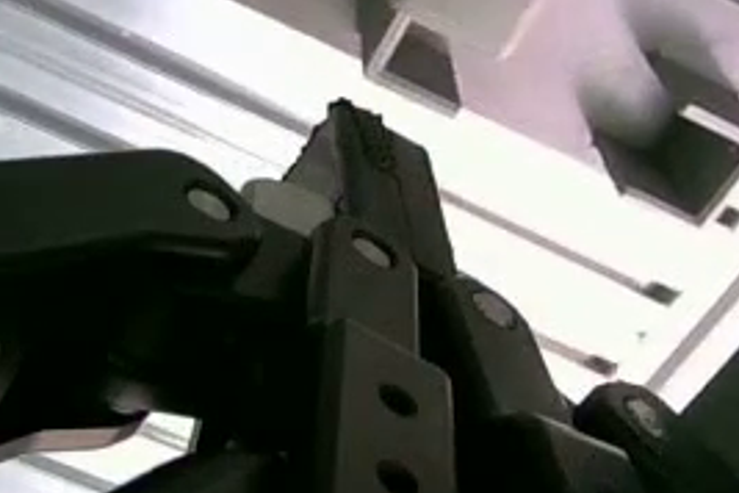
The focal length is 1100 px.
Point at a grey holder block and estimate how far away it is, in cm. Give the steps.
Pixel: (687, 170)
Opposite edges: (643, 195), (721, 87)
Span in pixels = sqrt((721 - 643)^2 + (195 - 87)^2) = 133 px
True span ≈ 4.2 cm
Distance from the camera = focal length * true span / span in pixels = 1100 * 4.2 / 133 = 34.7 cm
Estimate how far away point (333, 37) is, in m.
0.370
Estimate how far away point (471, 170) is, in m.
0.399
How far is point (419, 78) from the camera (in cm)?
34.1
